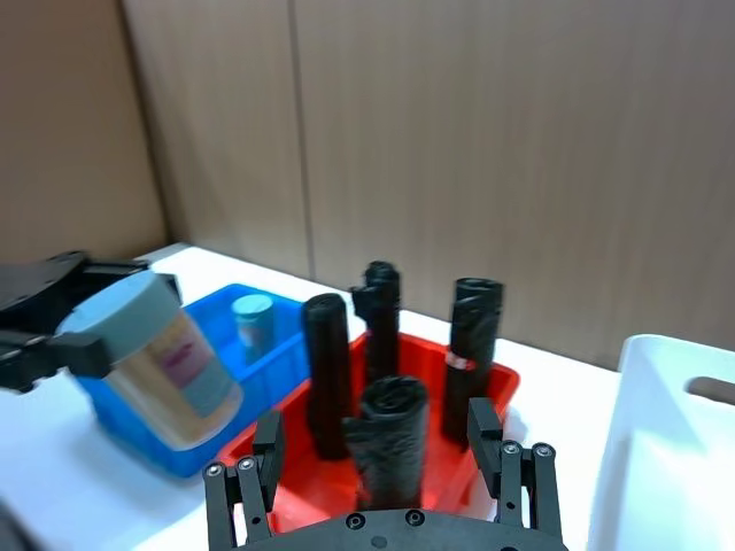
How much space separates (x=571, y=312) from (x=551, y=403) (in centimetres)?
12.1

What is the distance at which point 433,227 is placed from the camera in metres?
0.628

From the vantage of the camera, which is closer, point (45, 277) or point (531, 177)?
point (45, 277)

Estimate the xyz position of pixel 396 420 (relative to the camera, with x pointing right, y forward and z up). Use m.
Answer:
(0.018, 0.261, -0.084)

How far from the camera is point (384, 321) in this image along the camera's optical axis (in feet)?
1.521

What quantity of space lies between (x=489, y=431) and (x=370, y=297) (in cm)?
31.4

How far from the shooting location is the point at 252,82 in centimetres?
70.6

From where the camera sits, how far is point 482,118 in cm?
53.6

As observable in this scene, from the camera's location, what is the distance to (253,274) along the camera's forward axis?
834 mm

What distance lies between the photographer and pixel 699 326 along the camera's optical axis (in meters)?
0.489

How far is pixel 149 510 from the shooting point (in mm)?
395

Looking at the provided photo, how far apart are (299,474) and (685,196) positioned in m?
0.470

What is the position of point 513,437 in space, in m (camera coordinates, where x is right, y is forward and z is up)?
(0.154, 0.467, -0.168)

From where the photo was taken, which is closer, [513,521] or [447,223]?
[513,521]

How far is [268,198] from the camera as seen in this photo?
2.574 feet

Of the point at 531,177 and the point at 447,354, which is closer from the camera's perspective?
the point at 447,354

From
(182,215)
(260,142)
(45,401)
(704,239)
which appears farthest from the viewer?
(182,215)

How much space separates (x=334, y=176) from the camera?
2.260 ft

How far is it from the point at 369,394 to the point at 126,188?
0.796 m

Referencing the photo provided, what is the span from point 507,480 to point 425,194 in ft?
1.699

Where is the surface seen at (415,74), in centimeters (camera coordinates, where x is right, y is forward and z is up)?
(6.2, 56.2, 25.2)

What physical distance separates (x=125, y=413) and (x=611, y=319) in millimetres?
539

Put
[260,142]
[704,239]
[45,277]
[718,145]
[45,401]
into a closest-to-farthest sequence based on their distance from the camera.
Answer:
1. [45,277]
2. [718,145]
3. [704,239]
4. [45,401]
5. [260,142]
